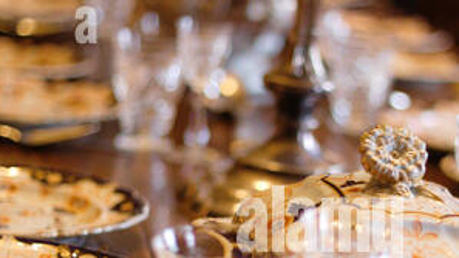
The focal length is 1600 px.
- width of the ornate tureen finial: 5 centimeters
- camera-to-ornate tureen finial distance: 107 centimeters
